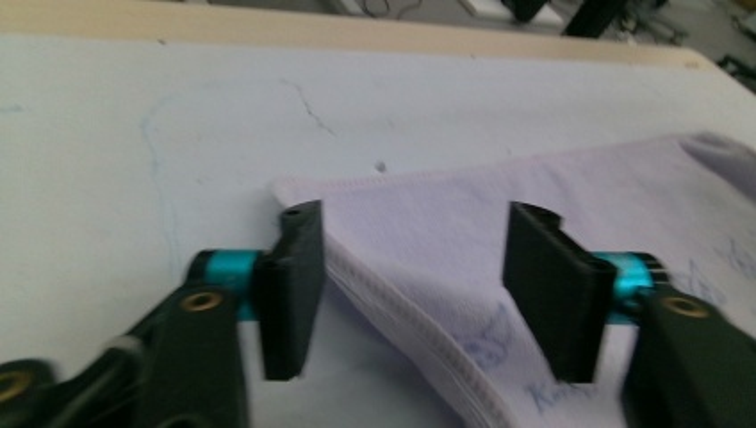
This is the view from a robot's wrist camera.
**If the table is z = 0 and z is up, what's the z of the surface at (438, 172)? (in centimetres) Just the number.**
0.0

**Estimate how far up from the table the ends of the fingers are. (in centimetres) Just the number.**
3.6

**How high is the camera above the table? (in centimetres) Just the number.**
12.2

